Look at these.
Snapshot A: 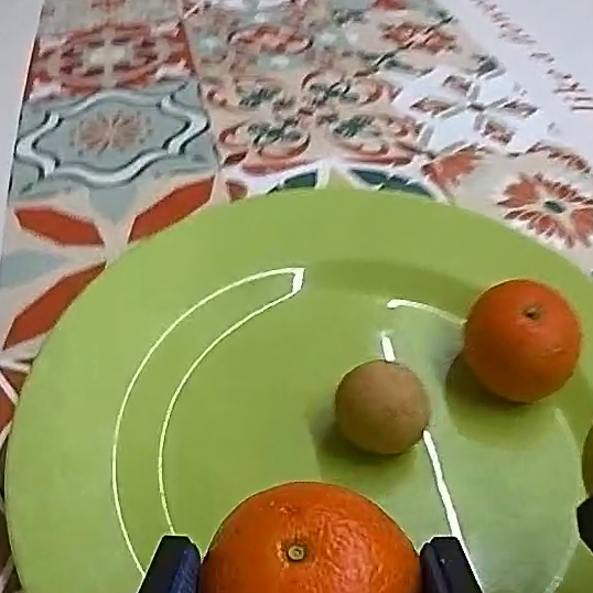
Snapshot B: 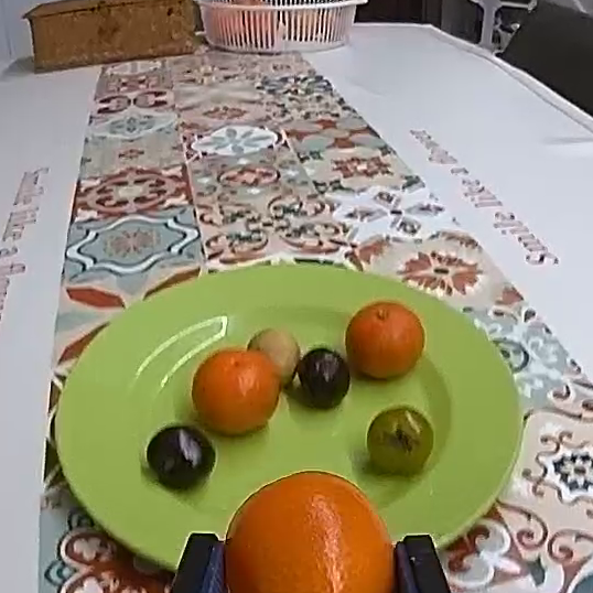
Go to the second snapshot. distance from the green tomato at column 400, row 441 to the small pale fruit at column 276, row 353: 3.2 inches
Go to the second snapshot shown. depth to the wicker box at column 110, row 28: 35.2 inches
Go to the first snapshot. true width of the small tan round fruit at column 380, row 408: 1.1 inches
